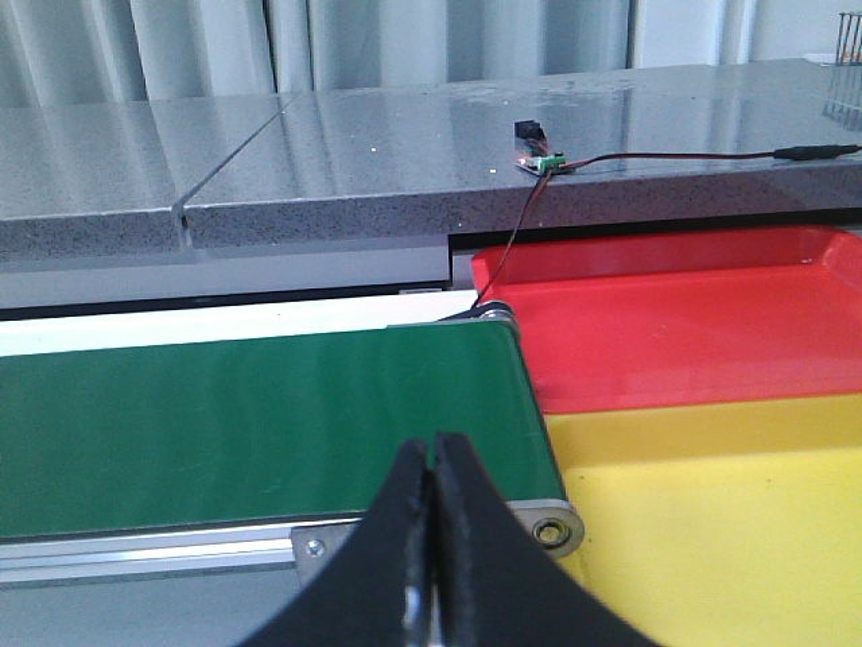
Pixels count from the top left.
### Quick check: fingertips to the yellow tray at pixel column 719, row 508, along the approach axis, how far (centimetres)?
18.8

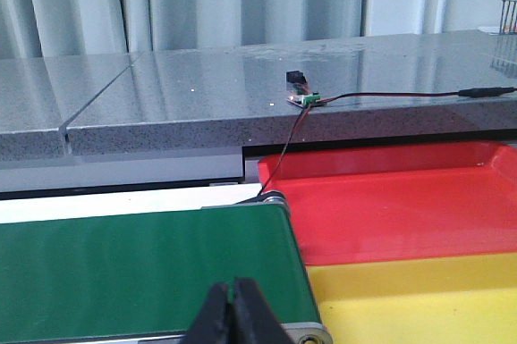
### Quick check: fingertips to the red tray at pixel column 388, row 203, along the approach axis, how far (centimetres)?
39.1

